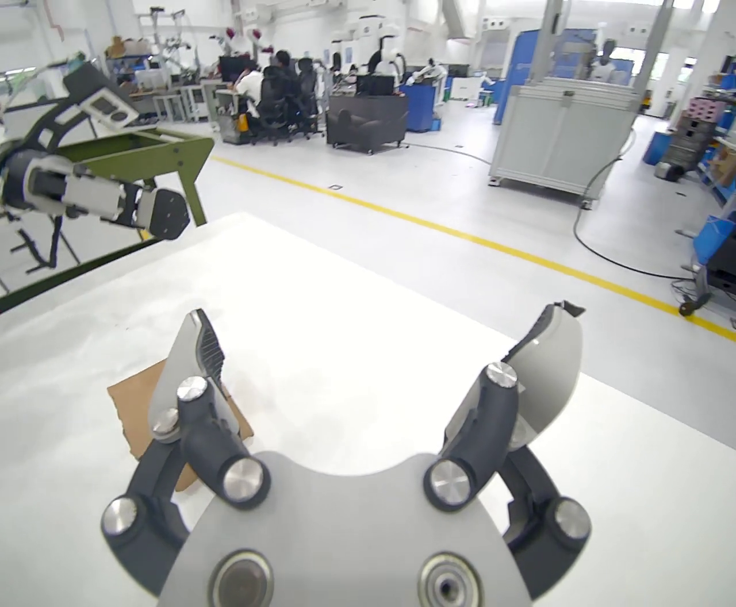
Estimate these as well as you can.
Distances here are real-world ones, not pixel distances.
The Euclidean distance from point (152, 107) to point (156, 120) measures 0.2 metres.
Of point (172, 452) and point (152, 107), the camera is closer to point (172, 452).
The distance from the camera to point (292, 202) is 2.5 metres.
The distance between the camera and point (502, 175) comes out to 2.8 metres.
Of the two, point (494, 47) and point (572, 100), the one nearest the camera is point (572, 100).
The camera is separated from point (156, 120) by 4.8 metres.
The actual distance between point (502, 175) and point (172, 452) is close to 3.4 metres.
